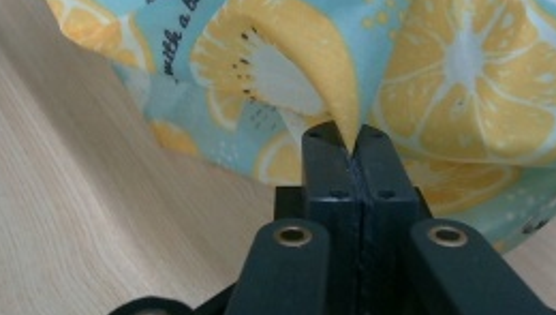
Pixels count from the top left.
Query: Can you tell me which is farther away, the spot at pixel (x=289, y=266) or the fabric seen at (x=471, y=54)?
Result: the fabric seen at (x=471, y=54)
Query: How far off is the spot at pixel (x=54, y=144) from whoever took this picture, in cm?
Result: 20.4 centimetres
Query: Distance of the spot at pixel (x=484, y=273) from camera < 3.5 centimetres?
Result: no
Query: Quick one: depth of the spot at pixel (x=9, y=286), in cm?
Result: 17.5 centimetres
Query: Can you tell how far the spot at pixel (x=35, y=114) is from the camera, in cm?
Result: 21.2 centimetres
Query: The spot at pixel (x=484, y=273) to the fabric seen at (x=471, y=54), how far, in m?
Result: 0.056 metres
